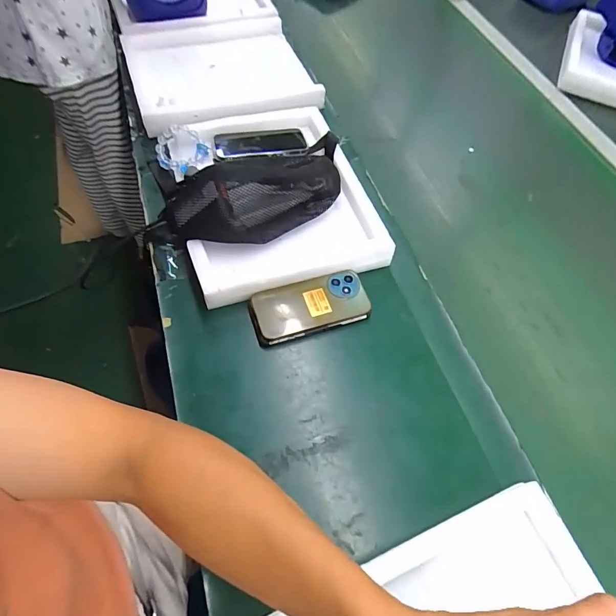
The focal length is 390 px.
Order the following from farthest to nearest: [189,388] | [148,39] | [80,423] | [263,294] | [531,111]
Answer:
[531,111] > [148,39] > [263,294] > [189,388] > [80,423]

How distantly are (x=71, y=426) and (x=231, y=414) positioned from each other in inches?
8.32

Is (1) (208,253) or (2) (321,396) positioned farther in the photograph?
(1) (208,253)

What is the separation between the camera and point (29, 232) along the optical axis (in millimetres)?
1600

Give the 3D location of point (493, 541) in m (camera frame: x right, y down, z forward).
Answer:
(0.192, 0.242, 0.404)

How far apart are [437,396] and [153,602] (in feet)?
1.333

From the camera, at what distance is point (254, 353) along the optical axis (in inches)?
20.59

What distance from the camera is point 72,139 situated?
1037 mm

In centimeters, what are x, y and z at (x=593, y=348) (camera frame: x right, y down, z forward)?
(56.7, 8.1, 77.5)

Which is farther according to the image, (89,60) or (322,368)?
(89,60)

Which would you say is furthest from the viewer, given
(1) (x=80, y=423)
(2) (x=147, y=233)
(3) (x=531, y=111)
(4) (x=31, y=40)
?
(3) (x=531, y=111)

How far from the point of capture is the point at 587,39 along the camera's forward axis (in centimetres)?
100.6

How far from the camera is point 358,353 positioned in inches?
20.94

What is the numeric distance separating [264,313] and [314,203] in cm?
20.3

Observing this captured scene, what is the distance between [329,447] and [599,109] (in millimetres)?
1056

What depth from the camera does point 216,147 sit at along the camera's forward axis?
0.685m

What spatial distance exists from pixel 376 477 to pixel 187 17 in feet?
3.547

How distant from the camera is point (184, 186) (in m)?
0.566

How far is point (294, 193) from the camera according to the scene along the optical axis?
0.598 metres

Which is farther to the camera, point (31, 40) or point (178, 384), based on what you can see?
point (31, 40)

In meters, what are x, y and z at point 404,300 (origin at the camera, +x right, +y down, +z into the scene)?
(0.142, -0.012, 0.575)

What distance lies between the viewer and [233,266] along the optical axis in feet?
1.819

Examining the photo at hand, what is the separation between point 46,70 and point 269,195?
25.00 inches
